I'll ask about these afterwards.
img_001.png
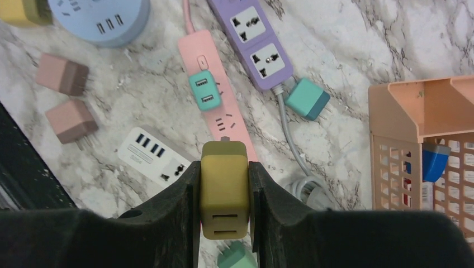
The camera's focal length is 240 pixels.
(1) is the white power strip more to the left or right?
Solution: Left.
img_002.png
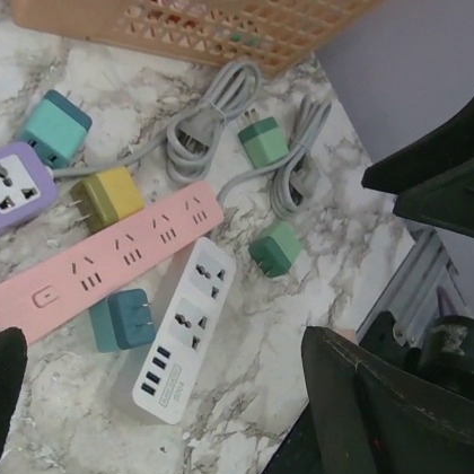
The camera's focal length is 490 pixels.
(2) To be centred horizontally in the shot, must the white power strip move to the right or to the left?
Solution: Right.
